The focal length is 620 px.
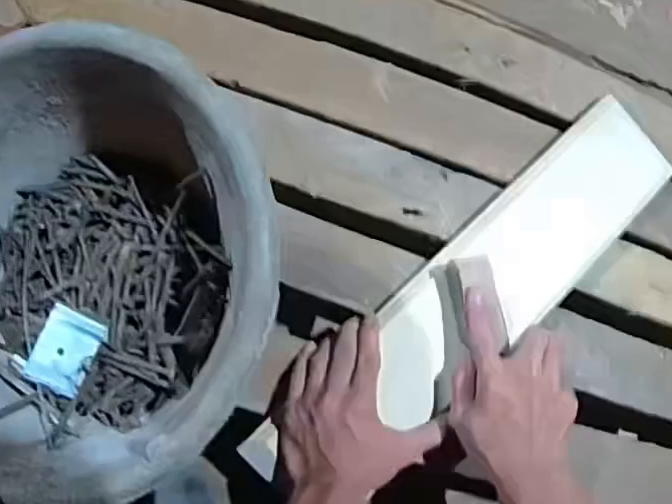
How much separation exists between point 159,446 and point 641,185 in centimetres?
48.3

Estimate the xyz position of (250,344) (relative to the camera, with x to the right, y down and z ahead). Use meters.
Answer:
(-0.046, 0.048, 0.326)

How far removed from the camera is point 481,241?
52.5cm

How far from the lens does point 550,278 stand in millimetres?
520

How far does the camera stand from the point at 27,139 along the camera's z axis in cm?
41.8

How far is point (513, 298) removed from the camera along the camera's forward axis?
0.514 metres

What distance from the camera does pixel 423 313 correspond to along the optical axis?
51.2cm

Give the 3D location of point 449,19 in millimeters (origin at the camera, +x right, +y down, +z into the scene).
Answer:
(109, -238, 591)

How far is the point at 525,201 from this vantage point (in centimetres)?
53.4

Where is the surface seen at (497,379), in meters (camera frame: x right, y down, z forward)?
(0.122, 0.097, 0.451)

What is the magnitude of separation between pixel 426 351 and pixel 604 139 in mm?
273

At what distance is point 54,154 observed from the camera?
0.451 metres

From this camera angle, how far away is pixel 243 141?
1.109ft

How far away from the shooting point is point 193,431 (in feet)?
1.032
